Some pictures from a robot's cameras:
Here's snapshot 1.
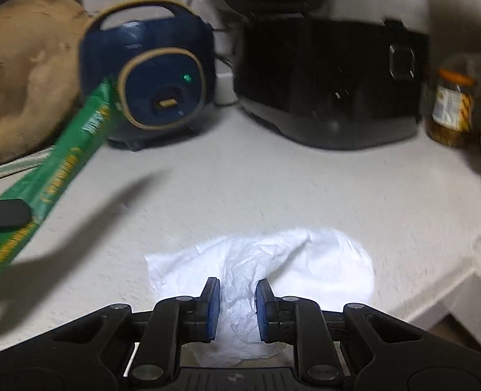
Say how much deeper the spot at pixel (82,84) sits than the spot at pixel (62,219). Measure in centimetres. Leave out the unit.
9.1
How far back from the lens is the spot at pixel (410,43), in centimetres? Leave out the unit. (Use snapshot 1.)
29.4
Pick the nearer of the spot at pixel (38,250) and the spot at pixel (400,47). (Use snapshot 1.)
spot at pixel (38,250)
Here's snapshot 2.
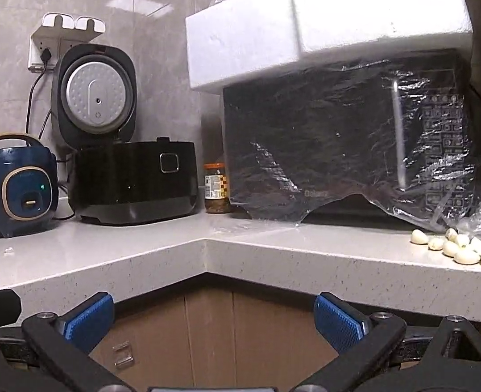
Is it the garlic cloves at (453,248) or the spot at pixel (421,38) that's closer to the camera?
garlic cloves at (453,248)
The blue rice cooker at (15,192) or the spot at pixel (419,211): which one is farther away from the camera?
blue rice cooker at (15,192)
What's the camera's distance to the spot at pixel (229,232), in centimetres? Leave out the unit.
53.0
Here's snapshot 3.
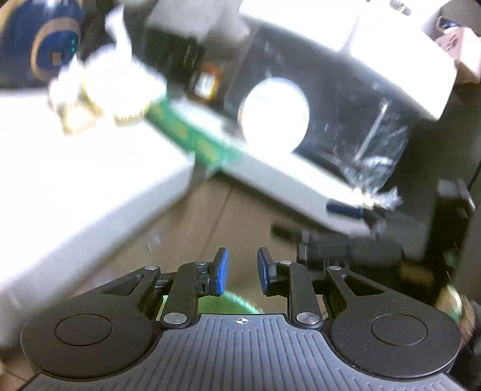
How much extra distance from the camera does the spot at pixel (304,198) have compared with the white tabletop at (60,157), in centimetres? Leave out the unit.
21.7
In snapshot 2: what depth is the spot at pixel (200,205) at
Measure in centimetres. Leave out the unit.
86.0
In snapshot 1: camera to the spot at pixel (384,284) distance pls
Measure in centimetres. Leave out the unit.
17.8
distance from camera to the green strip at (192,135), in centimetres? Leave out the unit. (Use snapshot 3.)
29.3
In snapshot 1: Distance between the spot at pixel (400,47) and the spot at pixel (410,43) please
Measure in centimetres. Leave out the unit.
2.3
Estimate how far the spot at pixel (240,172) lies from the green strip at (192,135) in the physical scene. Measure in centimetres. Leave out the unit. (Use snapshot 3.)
13.9
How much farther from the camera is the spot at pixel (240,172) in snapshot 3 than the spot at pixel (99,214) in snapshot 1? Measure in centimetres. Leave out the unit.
12.9
